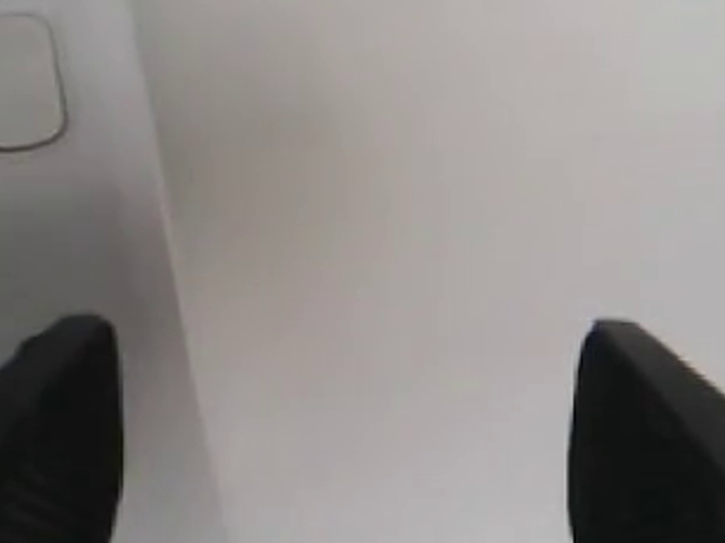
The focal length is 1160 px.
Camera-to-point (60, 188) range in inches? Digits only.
6.0
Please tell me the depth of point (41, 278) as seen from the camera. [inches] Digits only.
6.0
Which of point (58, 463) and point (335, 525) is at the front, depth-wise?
point (58, 463)
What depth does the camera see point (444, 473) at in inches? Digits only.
7.3
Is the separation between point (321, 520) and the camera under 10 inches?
Yes
